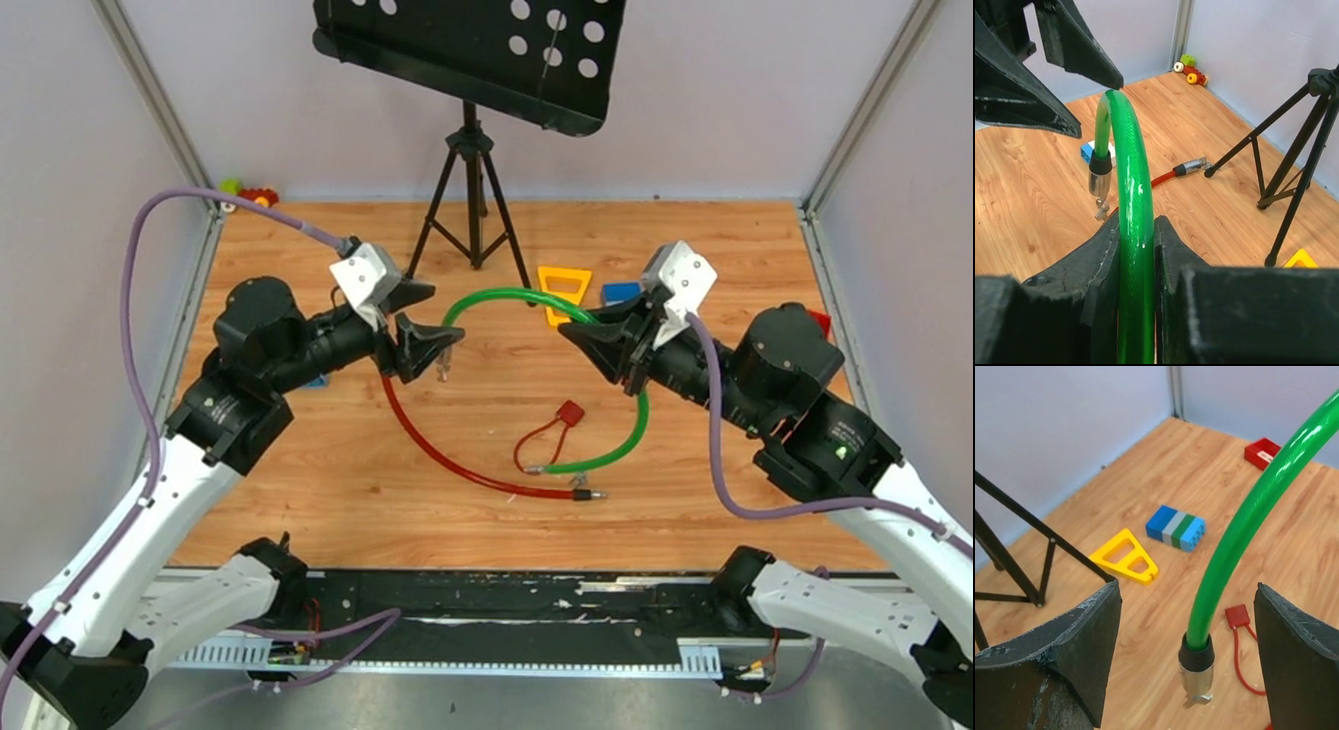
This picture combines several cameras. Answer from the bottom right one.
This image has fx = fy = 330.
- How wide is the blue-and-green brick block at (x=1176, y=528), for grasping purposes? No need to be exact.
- roughly 7 cm
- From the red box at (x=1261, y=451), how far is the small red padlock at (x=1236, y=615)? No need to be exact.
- roughly 43 cm
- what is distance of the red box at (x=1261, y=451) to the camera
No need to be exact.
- roughly 77 cm
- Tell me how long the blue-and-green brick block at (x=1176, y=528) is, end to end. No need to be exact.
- roughly 11 cm
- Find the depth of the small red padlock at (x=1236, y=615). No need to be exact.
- roughly 51 cm
